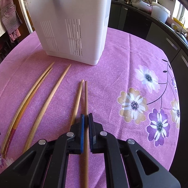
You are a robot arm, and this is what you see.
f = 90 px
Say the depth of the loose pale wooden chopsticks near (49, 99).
13.3 cm
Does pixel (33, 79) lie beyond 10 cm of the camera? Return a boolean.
true
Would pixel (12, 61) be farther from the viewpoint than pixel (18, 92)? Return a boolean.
true
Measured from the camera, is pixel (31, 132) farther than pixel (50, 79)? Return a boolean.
false
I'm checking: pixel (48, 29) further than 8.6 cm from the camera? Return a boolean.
true
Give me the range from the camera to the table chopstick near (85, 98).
14.0 cm
